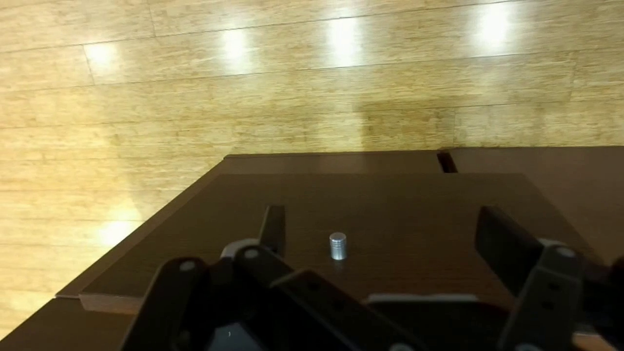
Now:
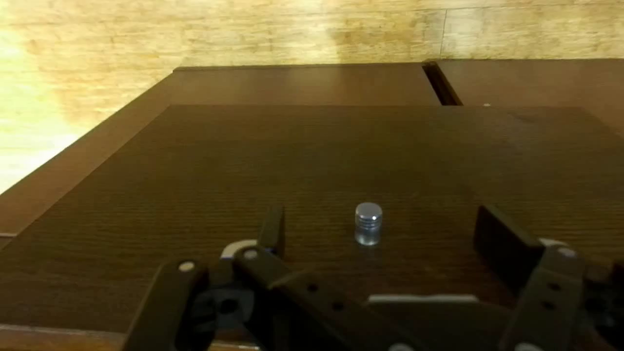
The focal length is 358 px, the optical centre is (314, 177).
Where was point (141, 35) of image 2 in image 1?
[200, 130]
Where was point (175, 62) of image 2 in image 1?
[225, 150]
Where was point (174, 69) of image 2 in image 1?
[225, 156]
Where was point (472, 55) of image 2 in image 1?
[482, 144]
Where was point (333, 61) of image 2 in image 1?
[358, 149]
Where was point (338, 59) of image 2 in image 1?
[362, 148]
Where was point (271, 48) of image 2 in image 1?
[305, 139]
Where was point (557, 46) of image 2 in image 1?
[561, 136]
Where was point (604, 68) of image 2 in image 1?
[605, 155]
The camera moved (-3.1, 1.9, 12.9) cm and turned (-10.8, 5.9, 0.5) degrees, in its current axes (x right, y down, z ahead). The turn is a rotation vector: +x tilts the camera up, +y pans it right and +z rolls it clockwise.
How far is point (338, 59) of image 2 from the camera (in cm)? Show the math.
Match in image 1: (362, 148)
Lens distortion: small
With the camera's turn undone = (362, 148) rotated by (10.8, -5.9, -0.5) degrees = (325, 78)
Parallax in y = 78 - 59 = 19 px
Pixels from centre = 78 - 177 = -99 px
Depth = (focal length * move down - pixels from centre * move ahead) / parallax = (358 * 1.9 - (-99) * 12.9) / 19 = (680.2 - (-1277.1)) / 19 = 1957.3 / 19 = 103.0 cm
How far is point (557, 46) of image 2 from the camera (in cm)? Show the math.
Match in image 1: (561, 136)
Lens distortion: small
With the camera's turn undone = (561, 136) rotated by (10.8, -5.9, -0.5) degrees = (518, 68)
Parallax in x = 518 - 557 = -39 px
Pixels from centre = 518 - 314 = 204 px
Depth = (focal length * move right - pixels from centre * move ahead) / parallax = (358 * (-3.1) - 204 * 12.9) / (-39) = (-1109.8 - 2631.6) / (-39) = -3741.4 / (-39) = 95.9 cm
